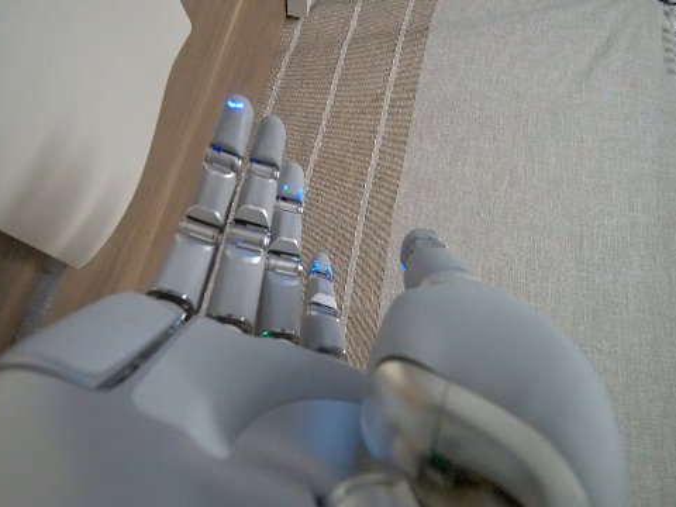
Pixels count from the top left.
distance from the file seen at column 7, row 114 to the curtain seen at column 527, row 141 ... 72.2 centimeters
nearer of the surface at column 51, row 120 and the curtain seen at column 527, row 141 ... the surface at column 51, row 120
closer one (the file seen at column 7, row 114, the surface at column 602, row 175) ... the file seen at column 7, row 114
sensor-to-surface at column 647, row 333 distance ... 53.7 centimeters
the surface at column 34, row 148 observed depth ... 17.0 centimeters
